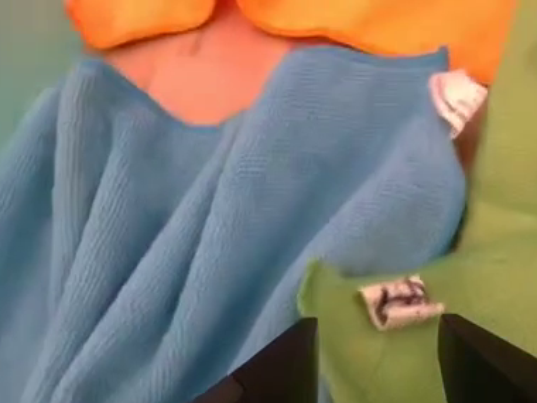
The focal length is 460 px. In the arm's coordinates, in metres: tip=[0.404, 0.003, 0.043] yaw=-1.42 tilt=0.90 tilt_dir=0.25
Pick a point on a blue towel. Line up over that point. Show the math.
Blue towel: pixel (108, 291)
Spot straight below the gripper: (380, 379)
Offset right in the image ≈ -0.091 m
Offset up in the image ≈ 0.030 m
Image right, in the arm's axes = (cos(yaw), sin(yaw)) = (cos(-1.42), sin(-1.42)) = (0.150, -0.989)
Image up, in the arm's axes = (-sin(yaw), cos(yaw)) = (0.989, 0.150)
Move = offset right × image right + offset up × image up = -0.091 × (0.150, -0.989) + 0.030 × (0.989, 0.150) = (0.016, 0.094) m
Goal = tip + move = (0.404, 0.003) + (0.016, 0.094) = (0.420, 0.097) m
Distance to move = √(0.016² + 0.094²) = 0.095 m
Lined up before moving (within 0.02 m)? 0.095 ≥ 0.02, so no
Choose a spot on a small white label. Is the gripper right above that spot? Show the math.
Small white label: pixel (457, 94)
Spot straight below the gripper: (380, 379)
Offset right in the image ≈ 0.036 m
Offset up in the image ≈ 0.108 m
Image right, in the arm's axes = (cos(yaw), sin(yaw)) = (cos(-1.42), sin(-1.42)) = (0.150, -0.989)
Image up, in the arm's axes = (-sin(yaw), cos(yaw)) = (0.989, 0.150)
Move = offset right × image right + offset up × image up = 0.036 × (0.150, -0.989) + 0.108 × (0.989, 0.150) = (0.112, -0.019) m
Goal = tip + move = (0.404, 0.003) + (0.112, -0.019) = (0.516, -0.016) m
Distance to move = √(0.112² + (-0.019)²) = 0.114 m
Lined up (within 0.02 m)? 0.114 ≥ 0.02, so no
